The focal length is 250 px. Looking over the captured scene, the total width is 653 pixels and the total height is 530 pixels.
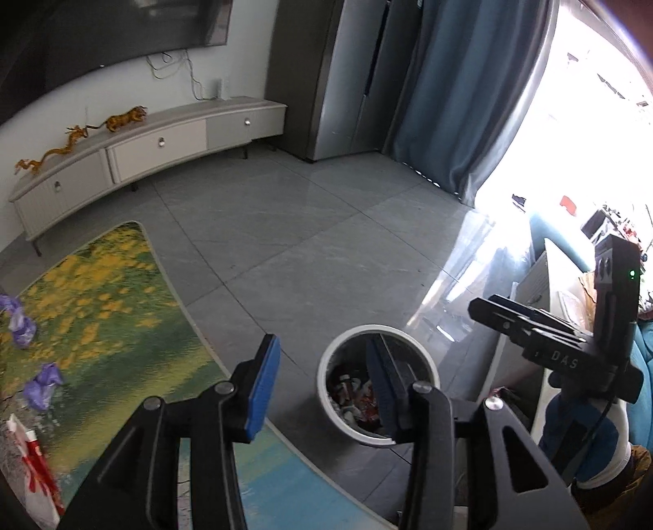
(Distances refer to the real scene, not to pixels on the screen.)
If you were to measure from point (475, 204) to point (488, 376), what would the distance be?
1.66 metres

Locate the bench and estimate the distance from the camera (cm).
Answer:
[123,310], 22.0 cm

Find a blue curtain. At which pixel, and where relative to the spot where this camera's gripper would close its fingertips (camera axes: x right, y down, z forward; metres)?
[461, 90], offset (0.991, -1.356, 1.088)

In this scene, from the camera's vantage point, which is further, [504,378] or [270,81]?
[270,81]

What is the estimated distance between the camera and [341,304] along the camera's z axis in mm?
865

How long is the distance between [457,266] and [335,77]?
1.29m

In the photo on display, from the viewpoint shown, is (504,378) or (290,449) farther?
(504,378)

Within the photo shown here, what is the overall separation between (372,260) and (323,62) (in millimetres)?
1206

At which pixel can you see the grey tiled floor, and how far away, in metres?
(306, 228), 1.112 metres

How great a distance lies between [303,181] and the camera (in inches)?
55.84

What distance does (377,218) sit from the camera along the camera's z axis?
1.28m

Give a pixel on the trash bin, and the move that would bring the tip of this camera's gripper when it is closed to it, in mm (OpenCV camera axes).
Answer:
[378,438], offset (91, 236, 212)

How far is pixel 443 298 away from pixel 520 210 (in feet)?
7.43

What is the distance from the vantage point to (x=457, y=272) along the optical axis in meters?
1.12

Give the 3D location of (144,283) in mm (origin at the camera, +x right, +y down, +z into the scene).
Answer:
(-219, 10, 250)

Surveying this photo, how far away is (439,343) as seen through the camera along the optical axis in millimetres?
825

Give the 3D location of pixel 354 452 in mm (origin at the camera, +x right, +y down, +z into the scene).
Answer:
(83, 471, 540)

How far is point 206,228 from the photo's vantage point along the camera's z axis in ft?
3.29

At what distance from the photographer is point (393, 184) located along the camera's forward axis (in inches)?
63.97

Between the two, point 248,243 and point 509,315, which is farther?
point 248,243

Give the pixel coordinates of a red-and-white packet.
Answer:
(33, 477)

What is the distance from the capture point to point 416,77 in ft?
4.61

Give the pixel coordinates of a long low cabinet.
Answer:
(155,143)
